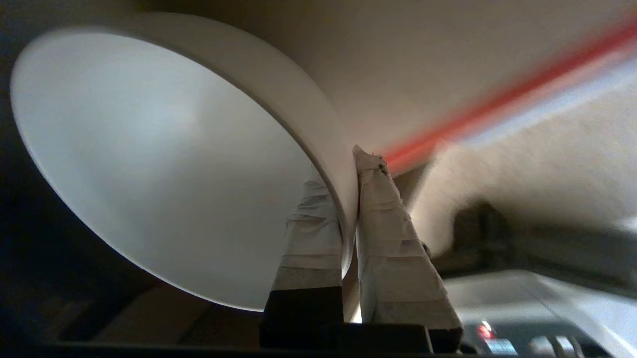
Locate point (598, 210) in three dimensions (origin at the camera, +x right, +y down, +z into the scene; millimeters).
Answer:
(493, 51, 561)

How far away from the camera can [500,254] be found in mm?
477

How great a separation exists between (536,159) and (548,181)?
49mm

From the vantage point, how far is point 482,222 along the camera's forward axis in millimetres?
598

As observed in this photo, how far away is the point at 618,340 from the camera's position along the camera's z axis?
39.7cm

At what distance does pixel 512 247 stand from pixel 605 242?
20.3 centimetres

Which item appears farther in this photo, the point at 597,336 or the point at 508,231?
the point at 508,231

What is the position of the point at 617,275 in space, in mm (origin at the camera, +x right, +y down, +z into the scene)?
(375, 119, 401)

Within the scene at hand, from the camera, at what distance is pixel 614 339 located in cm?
39.8

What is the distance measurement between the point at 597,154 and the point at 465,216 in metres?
0.233

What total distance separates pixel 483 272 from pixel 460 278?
35 mm

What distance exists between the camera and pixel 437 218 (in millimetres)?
737

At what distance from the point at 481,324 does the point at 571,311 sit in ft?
0.429

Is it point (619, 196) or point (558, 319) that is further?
point (619, 196)

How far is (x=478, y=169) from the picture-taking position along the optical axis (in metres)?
0.640

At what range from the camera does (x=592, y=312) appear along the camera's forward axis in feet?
1.315

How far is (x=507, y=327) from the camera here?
48.3 centimetres

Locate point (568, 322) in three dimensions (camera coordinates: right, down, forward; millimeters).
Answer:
(331, 190, 424)

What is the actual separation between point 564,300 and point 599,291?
40mm

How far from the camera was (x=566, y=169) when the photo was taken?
55.7 centimetres

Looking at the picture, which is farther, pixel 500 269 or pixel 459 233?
pixel 459 233
